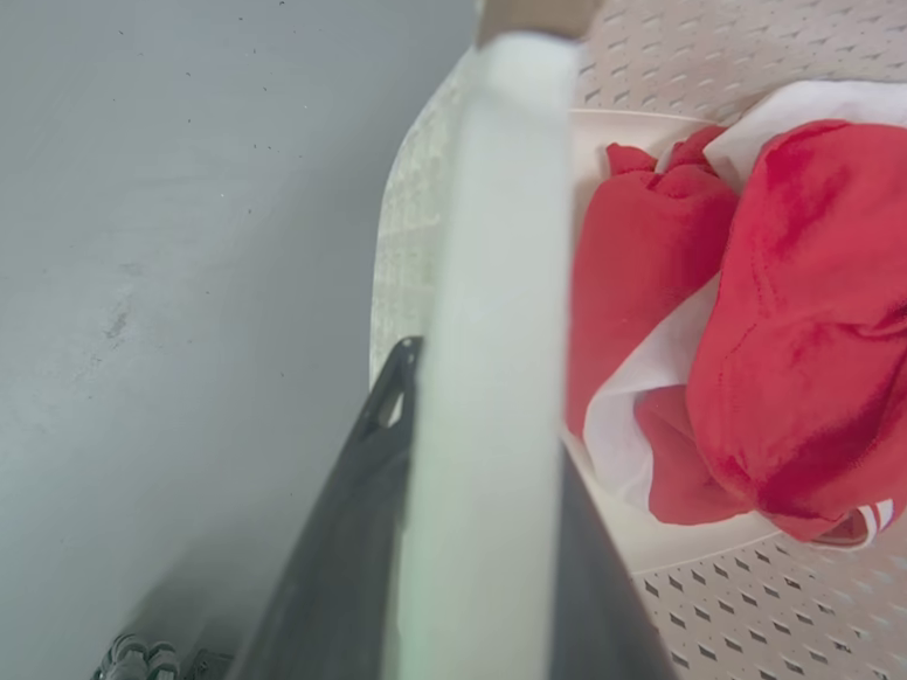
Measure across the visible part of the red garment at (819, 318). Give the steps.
Actual size ≈ 14.3 cm
Opposite edges: (791, 534), (845, 124)
Size in pixels = √((845 − 791)² + (534 − 124)²) = 414 px
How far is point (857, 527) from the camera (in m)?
0.233
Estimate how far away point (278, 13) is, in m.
0.243
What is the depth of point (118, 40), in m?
0.225
